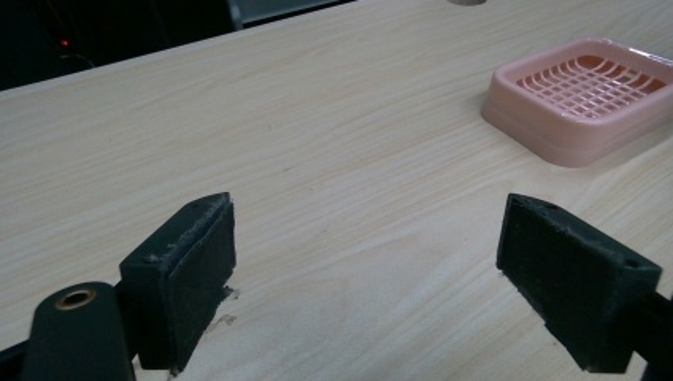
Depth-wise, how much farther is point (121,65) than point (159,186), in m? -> 0.126 metres, approximately.
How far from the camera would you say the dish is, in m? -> Roughly 0.248 metres from the viewpoint.
